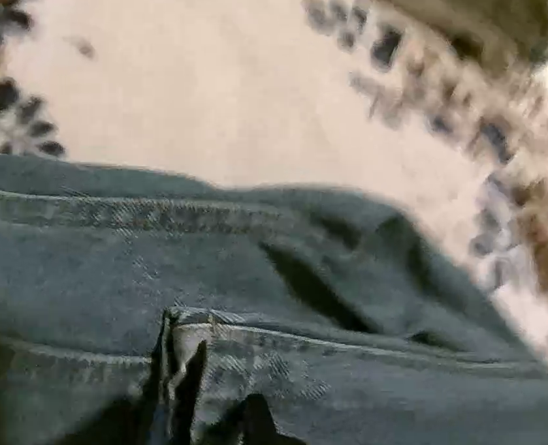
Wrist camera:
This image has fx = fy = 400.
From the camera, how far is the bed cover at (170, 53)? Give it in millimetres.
About 153 mm.

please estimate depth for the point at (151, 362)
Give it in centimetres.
About 10.3 cm from the camera.

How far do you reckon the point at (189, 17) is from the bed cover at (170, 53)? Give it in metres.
Best guess: 0.028 m.

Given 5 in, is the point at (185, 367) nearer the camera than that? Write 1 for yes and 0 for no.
1

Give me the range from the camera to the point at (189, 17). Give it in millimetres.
Somewhere near 165 mm.

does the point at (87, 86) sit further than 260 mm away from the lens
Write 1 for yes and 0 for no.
0

